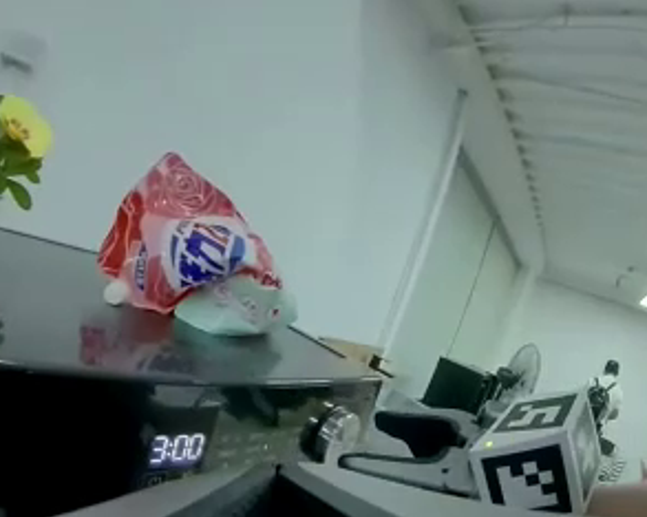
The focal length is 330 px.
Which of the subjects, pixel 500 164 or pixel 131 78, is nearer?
pixel 131 78

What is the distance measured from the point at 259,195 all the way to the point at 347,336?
0.92 metres

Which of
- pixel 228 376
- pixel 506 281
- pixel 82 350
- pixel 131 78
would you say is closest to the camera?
pixel 82 350

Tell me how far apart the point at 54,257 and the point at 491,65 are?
258.1 cm

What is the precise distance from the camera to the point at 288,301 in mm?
370

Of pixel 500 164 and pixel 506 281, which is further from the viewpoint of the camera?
pixel 506 281

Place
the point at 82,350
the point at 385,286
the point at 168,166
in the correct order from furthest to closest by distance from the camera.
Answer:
the point at 385,286 → the point at 168,166 → the point at 82,350

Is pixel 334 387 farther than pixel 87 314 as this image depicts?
Yes

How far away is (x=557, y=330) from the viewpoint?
4604 millimetres

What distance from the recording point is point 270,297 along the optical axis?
1.103 ft

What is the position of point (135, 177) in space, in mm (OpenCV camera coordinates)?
(-504, -235, 821)

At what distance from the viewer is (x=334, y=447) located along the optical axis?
302 mm

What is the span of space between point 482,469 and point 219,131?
1045 mm

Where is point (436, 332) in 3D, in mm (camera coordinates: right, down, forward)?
(1012, 639, 2901)

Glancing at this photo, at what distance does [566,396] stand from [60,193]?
99.2 cm

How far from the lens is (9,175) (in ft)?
0.65

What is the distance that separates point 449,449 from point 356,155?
136.3cm

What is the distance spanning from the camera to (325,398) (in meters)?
0.30

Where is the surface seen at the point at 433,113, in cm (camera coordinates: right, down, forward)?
(65.1, -84.5, 190.1)

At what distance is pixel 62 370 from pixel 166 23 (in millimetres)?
1022

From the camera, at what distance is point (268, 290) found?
1.096 feet

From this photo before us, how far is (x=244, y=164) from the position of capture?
1069 mm

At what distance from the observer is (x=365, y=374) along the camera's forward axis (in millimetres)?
380
